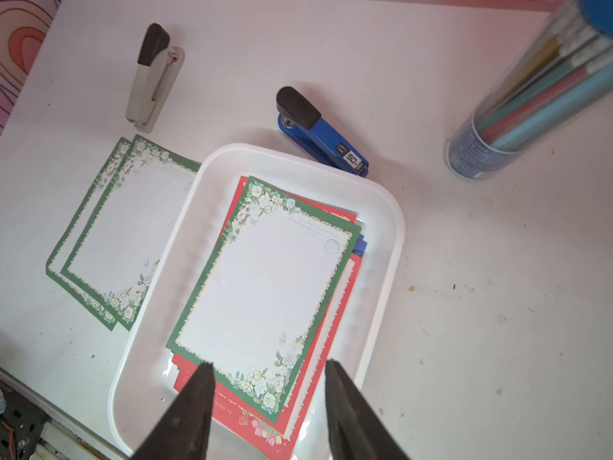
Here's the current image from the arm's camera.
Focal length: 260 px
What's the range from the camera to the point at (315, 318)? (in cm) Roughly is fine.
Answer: 33 cm
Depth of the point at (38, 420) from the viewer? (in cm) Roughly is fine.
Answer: 33 cm
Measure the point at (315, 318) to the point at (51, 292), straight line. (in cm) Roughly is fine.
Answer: 43 cm
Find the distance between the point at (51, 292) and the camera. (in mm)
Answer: 370 mm
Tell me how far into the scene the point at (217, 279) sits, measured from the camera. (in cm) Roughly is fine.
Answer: 35 cm
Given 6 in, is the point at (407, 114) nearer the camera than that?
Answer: Nope
